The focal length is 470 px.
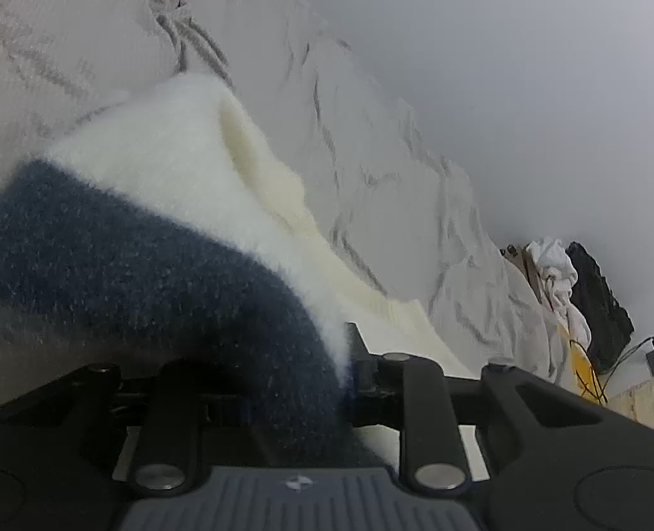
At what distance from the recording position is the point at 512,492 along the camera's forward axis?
58 mm

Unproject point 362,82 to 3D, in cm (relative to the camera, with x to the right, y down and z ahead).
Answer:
(7.1, -35.0, 86.4)

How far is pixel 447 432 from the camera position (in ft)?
0.25

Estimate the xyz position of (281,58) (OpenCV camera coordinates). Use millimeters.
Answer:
(-66, -309, 660)

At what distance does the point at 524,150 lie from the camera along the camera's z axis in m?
1.32

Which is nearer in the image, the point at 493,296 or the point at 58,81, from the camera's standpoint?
the point at 58,81

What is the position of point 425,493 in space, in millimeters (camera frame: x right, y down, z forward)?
(14, 33, 62)

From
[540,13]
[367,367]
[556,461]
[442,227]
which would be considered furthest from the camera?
[540,13]

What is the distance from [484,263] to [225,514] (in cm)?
89.1

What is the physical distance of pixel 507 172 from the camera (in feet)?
4.49

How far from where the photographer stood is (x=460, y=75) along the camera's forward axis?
1.27 metres

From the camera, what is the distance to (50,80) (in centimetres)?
30.2

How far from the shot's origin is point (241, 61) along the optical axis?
0.56 metres

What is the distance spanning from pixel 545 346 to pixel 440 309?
35.5 cm

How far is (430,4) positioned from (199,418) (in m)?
1.39

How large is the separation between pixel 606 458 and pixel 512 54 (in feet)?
4.55

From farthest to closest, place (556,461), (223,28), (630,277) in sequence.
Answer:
1. (630,277)
2. (223,28)
3. (556,461)

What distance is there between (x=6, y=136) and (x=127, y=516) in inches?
11.58

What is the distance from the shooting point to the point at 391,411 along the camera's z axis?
4.06 inches

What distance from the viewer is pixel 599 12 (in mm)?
1044

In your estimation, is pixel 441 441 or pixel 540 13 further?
pixel 540 13

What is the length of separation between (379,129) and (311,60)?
17.3 cm

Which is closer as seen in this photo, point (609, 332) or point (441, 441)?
point (441, 441)
